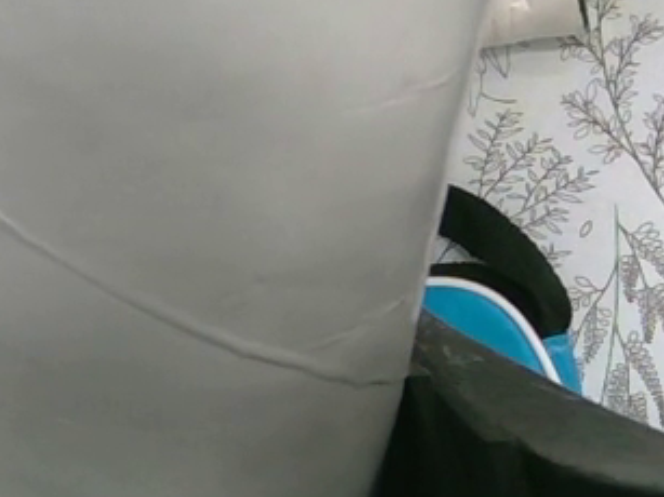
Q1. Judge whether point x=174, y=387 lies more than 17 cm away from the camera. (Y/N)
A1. N

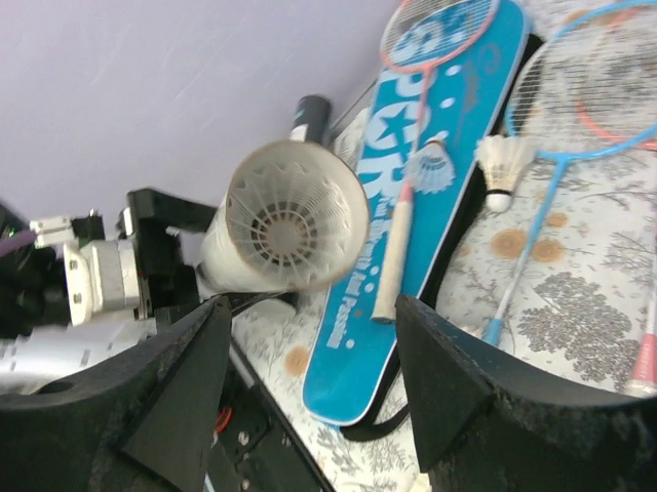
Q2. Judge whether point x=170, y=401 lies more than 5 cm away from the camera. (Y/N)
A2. Y

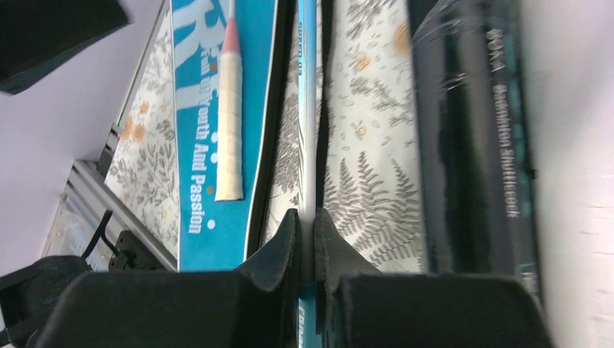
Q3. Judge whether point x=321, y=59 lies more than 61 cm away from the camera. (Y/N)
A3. N

